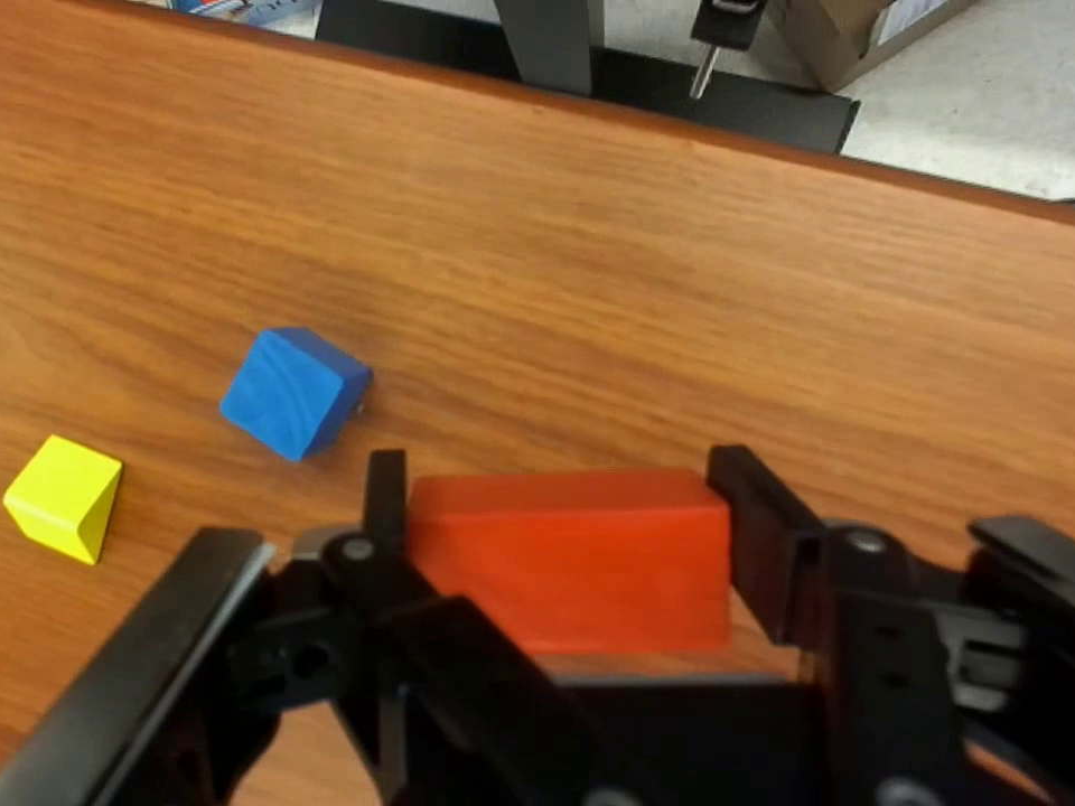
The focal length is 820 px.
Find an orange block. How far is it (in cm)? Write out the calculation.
Location: (579, 589)
Endpoints: (568, 472), (572, 655)
Apparent size = √((572 - 568)² + (655 - 472)²) = 183 px
Physical size ≈ 3.6 cm
Distance from the camera = focal length × physical size / apparent size = 820 × 3.6 / 183 = 16.1 cm
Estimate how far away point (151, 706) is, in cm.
8.9
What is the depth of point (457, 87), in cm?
26.1
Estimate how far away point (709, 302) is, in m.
0.251
